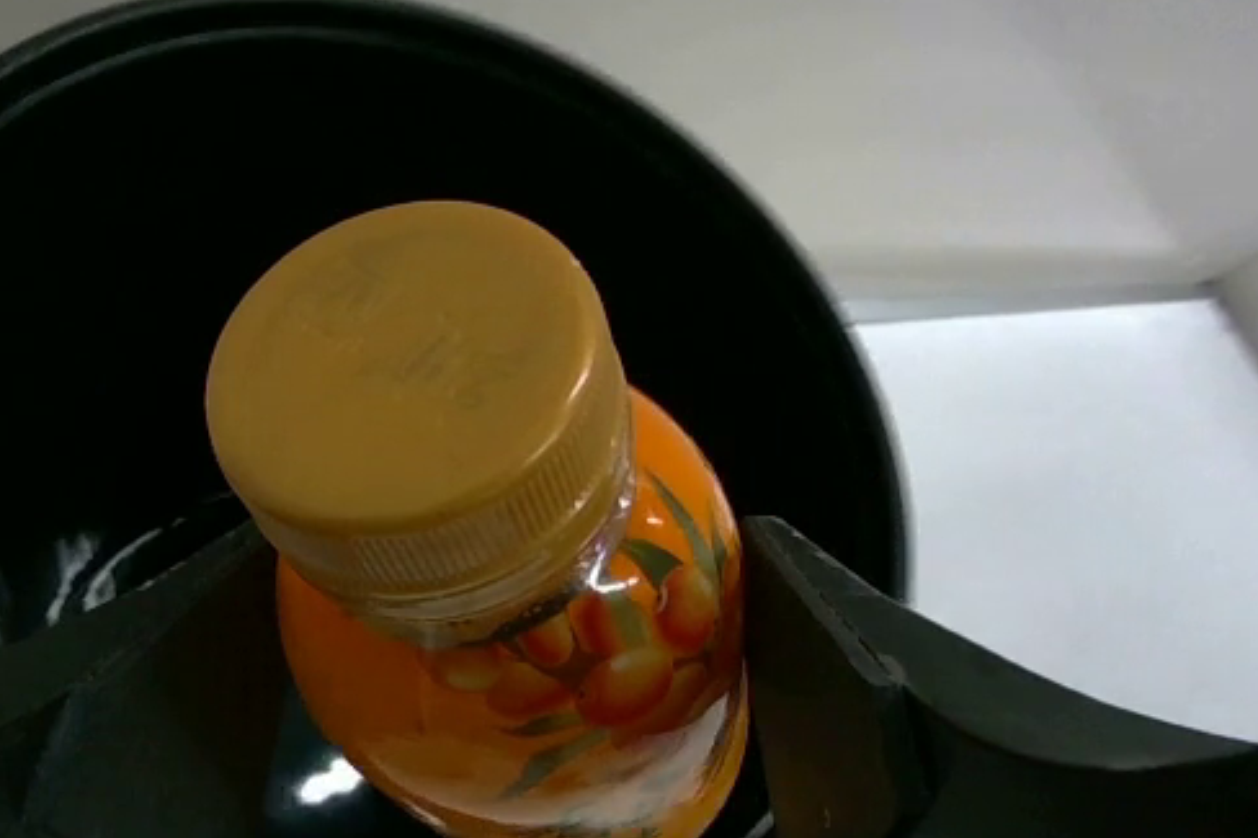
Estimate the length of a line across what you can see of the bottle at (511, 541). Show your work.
Physical size: about 5.6 cm
Endpoints: (283, 621), (709, 473)
Size in the image = sqrt((709 - 283)^2 + (621 - 473)^2) = 451 px
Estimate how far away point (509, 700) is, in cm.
11.2
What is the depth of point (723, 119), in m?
0.502
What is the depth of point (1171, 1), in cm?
53.3
